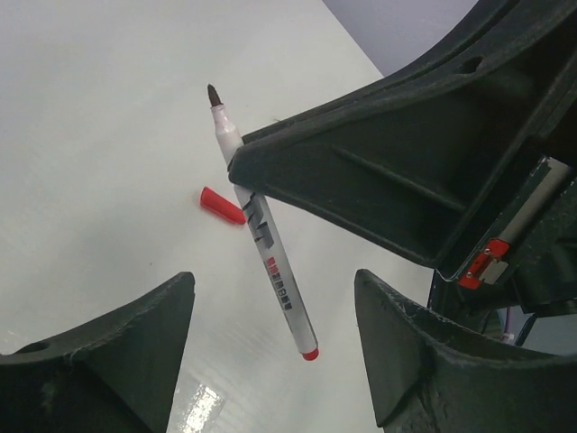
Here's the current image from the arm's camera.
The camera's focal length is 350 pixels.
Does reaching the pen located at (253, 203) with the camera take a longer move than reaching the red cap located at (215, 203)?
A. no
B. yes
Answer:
A
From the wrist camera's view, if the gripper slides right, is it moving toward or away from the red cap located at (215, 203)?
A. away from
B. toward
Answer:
A
